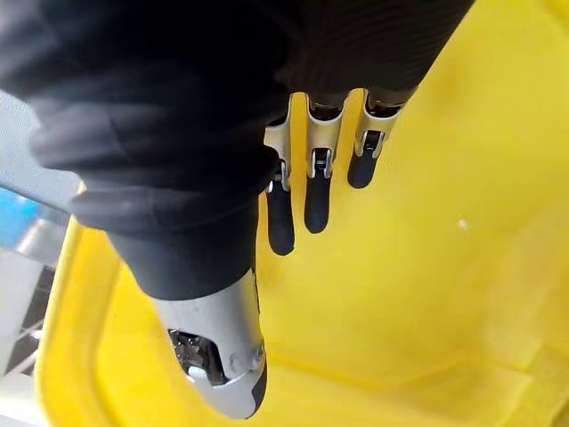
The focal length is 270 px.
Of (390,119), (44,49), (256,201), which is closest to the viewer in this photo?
(44,49)

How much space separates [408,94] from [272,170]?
2.81 inches

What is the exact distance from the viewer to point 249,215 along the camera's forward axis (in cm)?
6.1

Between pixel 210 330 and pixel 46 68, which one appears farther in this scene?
pixel 210 330

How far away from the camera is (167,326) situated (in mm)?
65

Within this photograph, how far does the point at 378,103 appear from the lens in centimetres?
11.3

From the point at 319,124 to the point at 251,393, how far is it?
109mm

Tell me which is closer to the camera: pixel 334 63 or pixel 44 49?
pixel 44 49

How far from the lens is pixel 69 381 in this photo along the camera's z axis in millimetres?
137

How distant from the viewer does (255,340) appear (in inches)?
2.85

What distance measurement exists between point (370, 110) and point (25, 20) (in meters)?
0.11

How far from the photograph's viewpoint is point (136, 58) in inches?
1.58

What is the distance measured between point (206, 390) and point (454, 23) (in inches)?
4.42

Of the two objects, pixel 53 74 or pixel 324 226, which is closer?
pixel 53 74

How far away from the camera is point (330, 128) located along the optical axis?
12.7cm

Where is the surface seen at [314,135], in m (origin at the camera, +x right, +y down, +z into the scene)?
(0.014, -0.037, 0.131)

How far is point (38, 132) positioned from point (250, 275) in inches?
2.04

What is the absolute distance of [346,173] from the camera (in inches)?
6.32

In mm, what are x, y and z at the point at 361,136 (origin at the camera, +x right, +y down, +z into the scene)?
(38, -38, 135)

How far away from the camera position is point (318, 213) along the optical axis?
154 millimetres

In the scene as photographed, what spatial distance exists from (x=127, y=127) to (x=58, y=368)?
15.9 cm

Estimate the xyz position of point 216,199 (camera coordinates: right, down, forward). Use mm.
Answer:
(-13, -3, 52)

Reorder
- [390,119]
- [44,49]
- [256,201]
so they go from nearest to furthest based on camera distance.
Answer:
[44,49]
[256,201]
[390,119]
